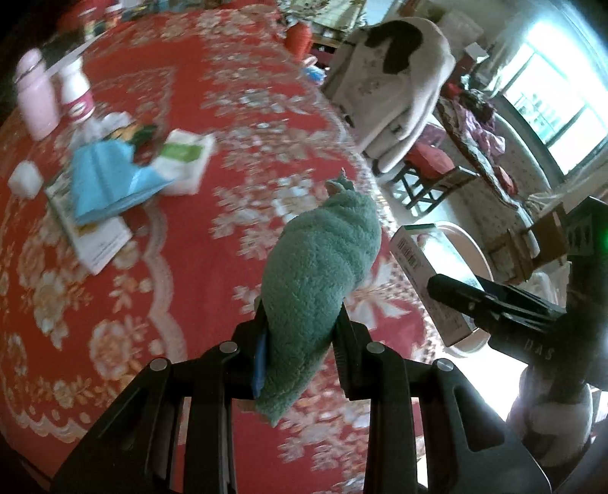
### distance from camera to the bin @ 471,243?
408 mm or so.

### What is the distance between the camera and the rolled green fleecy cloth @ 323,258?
Roughly 98 mm from the viewpoint.

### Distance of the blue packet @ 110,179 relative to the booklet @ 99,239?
Looks like 49 mm.

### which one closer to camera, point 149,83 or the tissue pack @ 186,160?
The tissue pack @ 186,160.

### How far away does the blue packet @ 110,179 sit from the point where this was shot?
About 135 mm from the camera.

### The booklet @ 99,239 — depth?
Around 130 mm.

